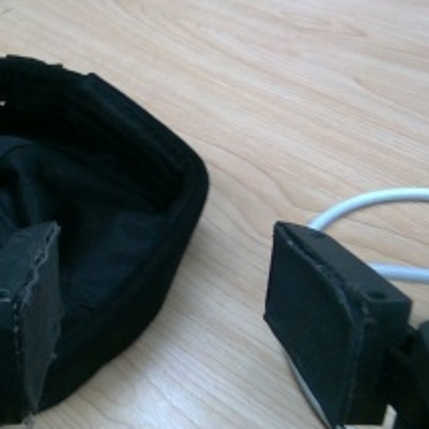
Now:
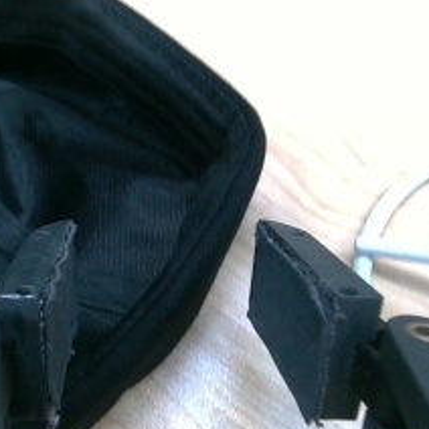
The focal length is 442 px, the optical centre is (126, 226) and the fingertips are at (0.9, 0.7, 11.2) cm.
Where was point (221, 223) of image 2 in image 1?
[172, 239]
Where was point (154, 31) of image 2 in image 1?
[133, 105]
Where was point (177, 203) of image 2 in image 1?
[149, 230]
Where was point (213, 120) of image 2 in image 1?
[174, 168]
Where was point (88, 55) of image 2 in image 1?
[85, 121]
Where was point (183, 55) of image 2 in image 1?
[152, 122]
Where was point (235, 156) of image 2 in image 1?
[188, 194]
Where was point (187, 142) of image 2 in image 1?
[156, 184]
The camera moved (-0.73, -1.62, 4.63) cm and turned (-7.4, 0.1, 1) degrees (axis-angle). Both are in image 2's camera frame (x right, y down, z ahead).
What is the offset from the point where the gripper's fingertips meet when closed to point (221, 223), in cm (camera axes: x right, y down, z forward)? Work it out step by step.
In image 1: (172, 239)
Lens distortion: small
Without the rotation = (172, 239) rotated by (7.4, -0.1, -1) degrees = (171, 181)
Parallax in x = 171 - 221 = -50 px
Pixels from centre = 171 - 126 = 45 px
Depth = (focal length · move right - pixels from centre · move ahead) / parallax = (442 · (-0.73) - 45 · 4.63) / (-50) = (-322.66 - 208.35) / (-50) = -531.01 / (-50) = 10.6 cm
Right of the camera = (x - centre x) · depth / focal length = (221 - 126) · 10.6 / 442 = 2.3 cm
Down from the camera = (y - centre y) · depth / focal length = (223 - 226) · 10.6 / 442 = -0.1 cm
Offset = (right, down, depth) - fingertips = (2.3, -0.1, 10.6) - (0.9, 0.7, 11.2) = (1.4, -0.8, -0.6) cm
Between the fingers? yes
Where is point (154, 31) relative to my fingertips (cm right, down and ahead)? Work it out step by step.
In image 1: (133, 105)
Lens distortion: small
Without the rotation = (133, 105) rotated by (7.4, -0.1, -1) degrees = (130, 41)
Parallax in x = 130 - 154 = -24 px
Pixels from centre = 130 - 126 = 4 px
Depth = (focal length · move right - pixels from centre · move ahead) / parallax = (442 · (-0.73) - 4 · 4.63) / (-24) = (-322.66 - 18.52) / (-24) = -341.18 / (-24) = 14.2 cm
Right of the camera = (x - centre x) · depth / focal length = (154 - 126) · 14.2 / 442 = 0.9 cm
Down from the camera = (y - centre y) · depth / focal length = (31 - 226) · 14.2 / 442 = -6.3 cm
Offset = (right, down, depth) - fingertips = (0.9, -6.3, 14.2) - (0.9, 0.7, 11.2) = (0.0, -7.0, 3.0) cm
Between the fingers? no
